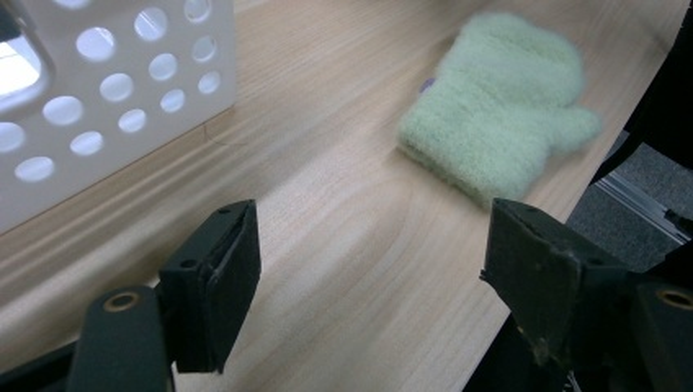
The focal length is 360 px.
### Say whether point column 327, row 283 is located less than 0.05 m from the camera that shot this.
no

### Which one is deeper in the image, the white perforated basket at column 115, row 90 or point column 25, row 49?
Farther: the white perforated basket at column 115, row 90

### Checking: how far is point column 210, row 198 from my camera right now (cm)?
Roughly 12.9 cm from the viewpoint.

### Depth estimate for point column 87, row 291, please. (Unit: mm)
Maybe 106 mm.

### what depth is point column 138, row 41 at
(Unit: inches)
The camera is 3.8 in from point column 138, row 41.

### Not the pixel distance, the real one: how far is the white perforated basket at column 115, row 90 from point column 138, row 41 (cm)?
Looks like 1.6 cm.

